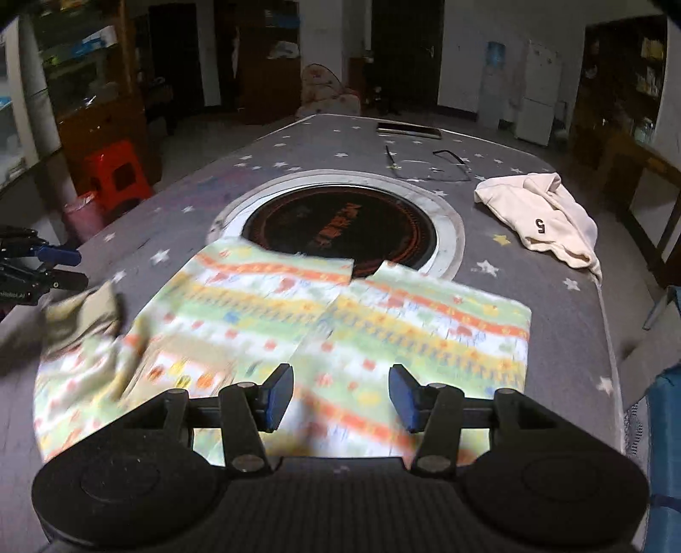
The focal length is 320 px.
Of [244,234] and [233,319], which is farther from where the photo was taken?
[244,234]

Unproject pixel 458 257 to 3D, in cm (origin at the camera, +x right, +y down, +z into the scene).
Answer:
(13.1, -4.0, 33.4)

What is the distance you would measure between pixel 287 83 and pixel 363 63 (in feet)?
3.523

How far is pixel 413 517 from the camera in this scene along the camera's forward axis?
4.1 cm

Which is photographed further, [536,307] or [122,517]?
[536,307]

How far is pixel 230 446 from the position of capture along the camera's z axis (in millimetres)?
62

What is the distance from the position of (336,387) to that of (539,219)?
34.4 cm

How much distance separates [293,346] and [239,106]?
407.7 centimetres

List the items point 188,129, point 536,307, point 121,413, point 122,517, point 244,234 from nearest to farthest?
1. point 122,517
2. point 121,413
3. point 536,307
4. point 244,234
5. point 188,129

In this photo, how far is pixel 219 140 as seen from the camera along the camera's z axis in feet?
9.665

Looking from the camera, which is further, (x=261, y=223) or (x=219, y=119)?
(x=219, y=119)

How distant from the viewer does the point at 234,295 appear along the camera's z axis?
0.915ft

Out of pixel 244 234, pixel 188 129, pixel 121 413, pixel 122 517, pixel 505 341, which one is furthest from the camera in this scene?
pixel 188 129

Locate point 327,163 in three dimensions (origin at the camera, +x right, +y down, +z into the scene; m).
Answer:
(-0.023, -0.231, 0.531)

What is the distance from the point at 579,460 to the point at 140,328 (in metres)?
0.295

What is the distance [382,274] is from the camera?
310 millimetres

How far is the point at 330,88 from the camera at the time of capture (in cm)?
339.4

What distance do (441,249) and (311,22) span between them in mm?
4286

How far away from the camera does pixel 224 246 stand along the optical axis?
1.104ft

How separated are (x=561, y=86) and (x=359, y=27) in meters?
2.877

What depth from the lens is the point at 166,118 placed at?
334.9 centimetres

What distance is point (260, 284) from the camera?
0.290m

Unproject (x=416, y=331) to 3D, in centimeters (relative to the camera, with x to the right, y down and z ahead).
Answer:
(6.1, 3.0, 24.8)
